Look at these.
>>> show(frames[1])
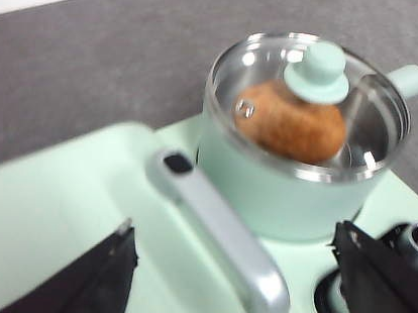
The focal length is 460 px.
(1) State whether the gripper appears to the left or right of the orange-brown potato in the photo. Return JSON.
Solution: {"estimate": "left"}
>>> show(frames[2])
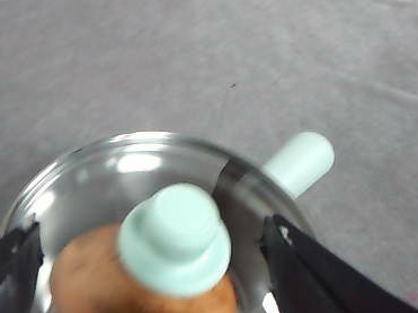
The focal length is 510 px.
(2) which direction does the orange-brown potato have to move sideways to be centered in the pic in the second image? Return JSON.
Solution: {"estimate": "right"}
